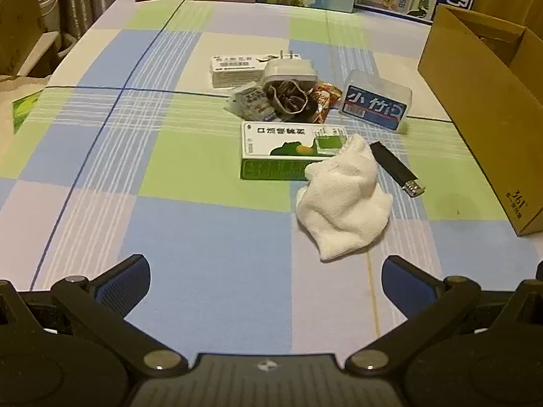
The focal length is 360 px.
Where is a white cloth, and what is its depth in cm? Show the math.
Position in the image: (343, 208)
Edge pixels: (321, 161), (368, 244)
Span in the image = √((368 − 321)² + (244 − 161)²) = 95 px
Real span ≈ 8.4 cm
Depth = focal length × real span ÷ span in the image = 360 × 8.4 ÷ 95 = 31.8 cm
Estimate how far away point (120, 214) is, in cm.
31.2
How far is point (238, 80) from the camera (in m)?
0.454
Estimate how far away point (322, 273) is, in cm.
29.2
